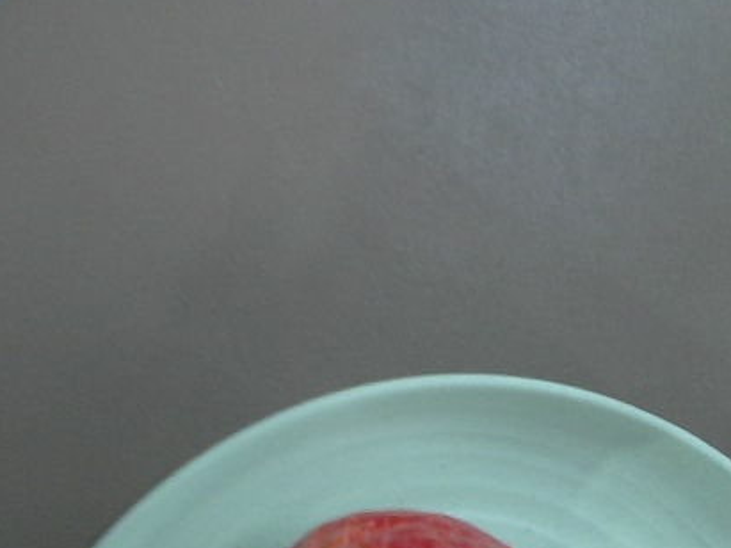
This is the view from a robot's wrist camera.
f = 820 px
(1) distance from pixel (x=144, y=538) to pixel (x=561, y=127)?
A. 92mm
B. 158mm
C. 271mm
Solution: B
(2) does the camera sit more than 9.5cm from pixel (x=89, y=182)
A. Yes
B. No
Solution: A
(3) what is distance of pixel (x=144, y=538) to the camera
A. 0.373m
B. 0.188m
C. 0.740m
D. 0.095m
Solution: B
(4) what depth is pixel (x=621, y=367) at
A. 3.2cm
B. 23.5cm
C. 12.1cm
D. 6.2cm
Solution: B
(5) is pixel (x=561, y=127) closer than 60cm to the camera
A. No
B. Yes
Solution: B
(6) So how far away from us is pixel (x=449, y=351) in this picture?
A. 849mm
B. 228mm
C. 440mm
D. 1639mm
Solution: B
